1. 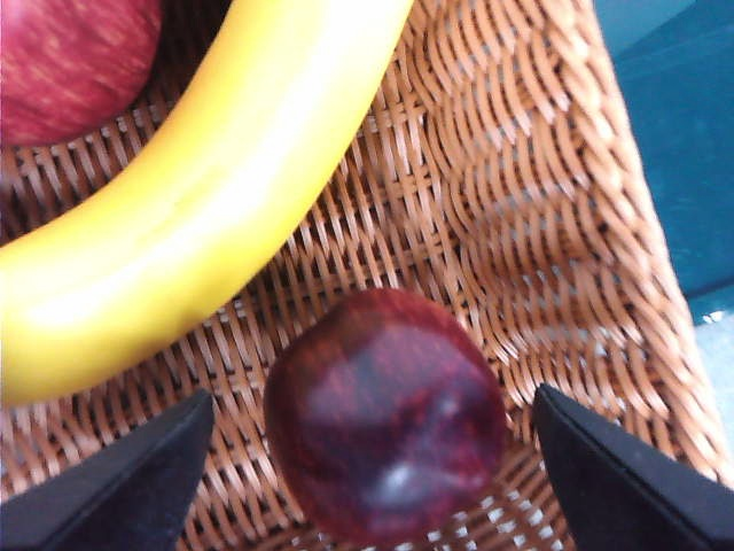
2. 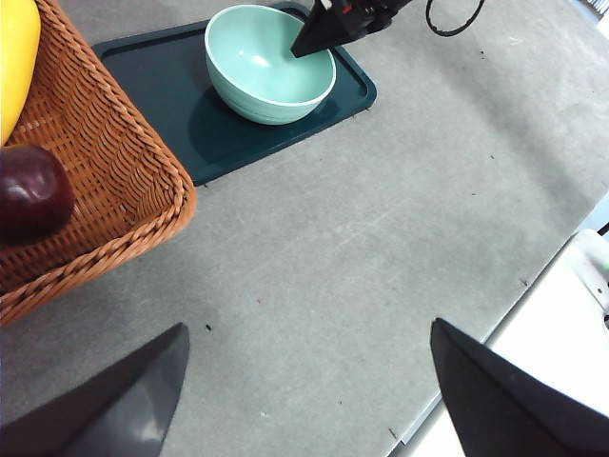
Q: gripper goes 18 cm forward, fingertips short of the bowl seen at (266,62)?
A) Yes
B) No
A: A
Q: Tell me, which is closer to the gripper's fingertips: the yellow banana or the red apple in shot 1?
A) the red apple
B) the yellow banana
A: B
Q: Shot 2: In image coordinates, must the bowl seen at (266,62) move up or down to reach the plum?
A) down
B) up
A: A
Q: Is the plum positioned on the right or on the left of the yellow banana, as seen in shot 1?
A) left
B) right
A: B
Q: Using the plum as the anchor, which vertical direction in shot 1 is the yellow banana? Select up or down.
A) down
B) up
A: B
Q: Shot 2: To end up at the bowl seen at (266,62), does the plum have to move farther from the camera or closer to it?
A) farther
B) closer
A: A
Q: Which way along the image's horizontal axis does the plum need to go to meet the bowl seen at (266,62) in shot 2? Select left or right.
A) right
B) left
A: A
